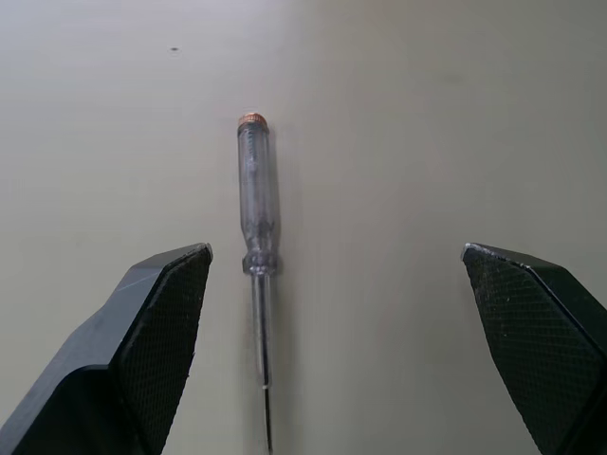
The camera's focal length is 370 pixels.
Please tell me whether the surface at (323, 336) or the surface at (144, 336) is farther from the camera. the surface at (323, 336)
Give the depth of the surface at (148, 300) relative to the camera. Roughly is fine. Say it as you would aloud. seven centimetres
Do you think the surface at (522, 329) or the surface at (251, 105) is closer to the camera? the surface at (522, 329)
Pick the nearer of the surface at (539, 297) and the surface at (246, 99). the surface at (539, 297)
